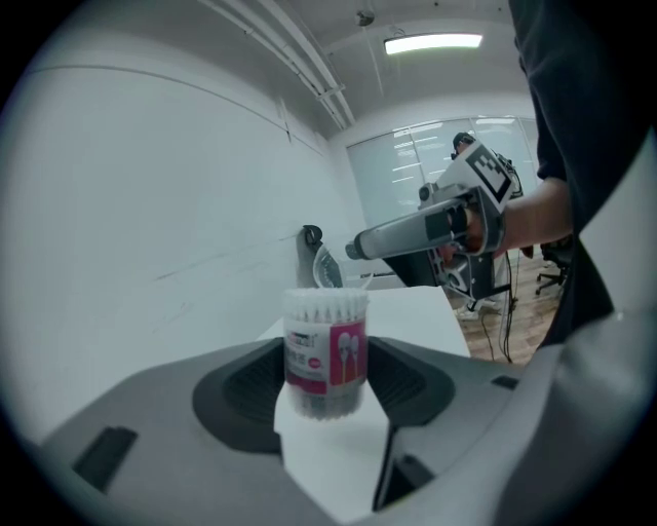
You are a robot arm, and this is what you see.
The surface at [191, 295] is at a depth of 50.2 cm.
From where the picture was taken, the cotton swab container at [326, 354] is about 6.9 cm away.
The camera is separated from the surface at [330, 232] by 182.9 cm.
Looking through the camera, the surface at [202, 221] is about 58.1 cm away.
